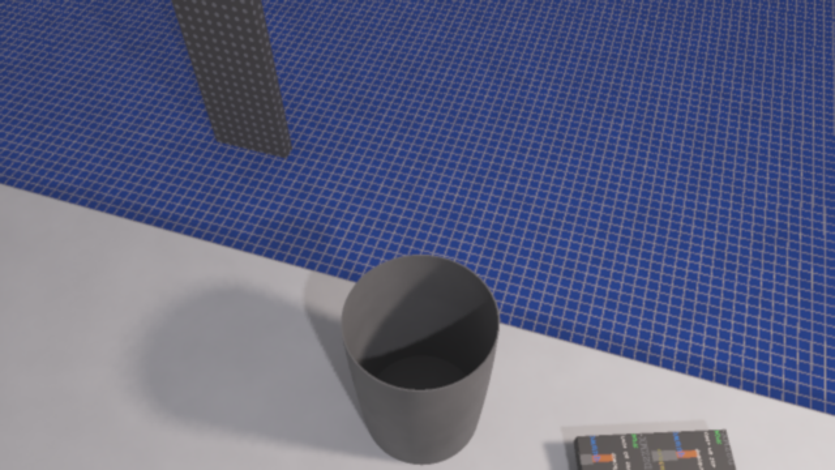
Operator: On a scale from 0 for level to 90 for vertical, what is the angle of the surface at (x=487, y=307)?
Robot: 89°
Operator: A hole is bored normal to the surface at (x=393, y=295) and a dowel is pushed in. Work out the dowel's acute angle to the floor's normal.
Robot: 88°
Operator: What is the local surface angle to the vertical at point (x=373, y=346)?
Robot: 3°
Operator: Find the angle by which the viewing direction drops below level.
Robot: 52°
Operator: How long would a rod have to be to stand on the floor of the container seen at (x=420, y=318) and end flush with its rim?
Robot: 6 inches
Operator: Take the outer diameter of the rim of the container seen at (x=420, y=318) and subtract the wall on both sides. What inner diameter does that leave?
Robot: 5 inches
